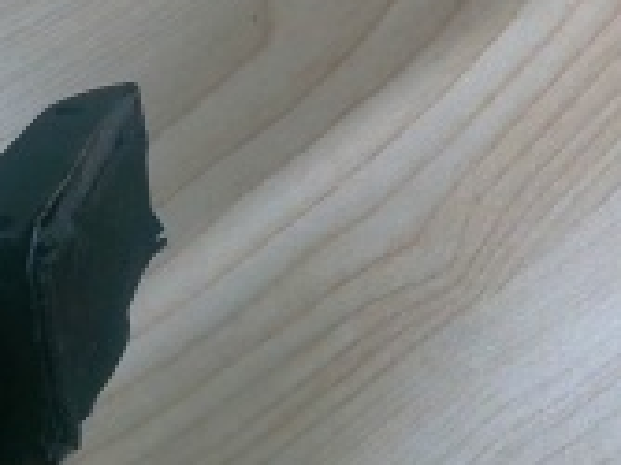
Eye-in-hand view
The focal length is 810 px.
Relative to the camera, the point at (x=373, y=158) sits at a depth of 6.8 in.
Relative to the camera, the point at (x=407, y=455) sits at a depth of 6.4 in.
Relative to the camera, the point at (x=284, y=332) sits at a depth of 6.5 in.
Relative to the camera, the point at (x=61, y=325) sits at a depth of 3.1 in.
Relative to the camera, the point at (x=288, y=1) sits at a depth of 7.0 in.
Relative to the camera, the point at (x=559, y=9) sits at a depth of 7.2 in.
